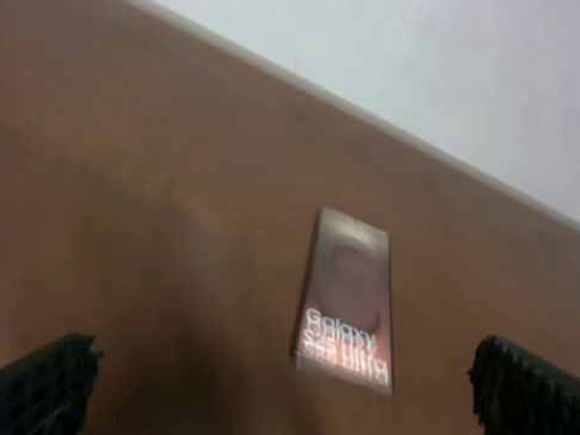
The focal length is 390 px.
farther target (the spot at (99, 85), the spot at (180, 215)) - the spot at (99, 85)
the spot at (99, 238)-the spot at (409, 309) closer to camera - the spot at (99, 238)
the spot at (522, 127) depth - 57.1 cm
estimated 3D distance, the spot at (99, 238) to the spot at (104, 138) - 11.0 cm
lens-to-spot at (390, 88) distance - 56.8 cm
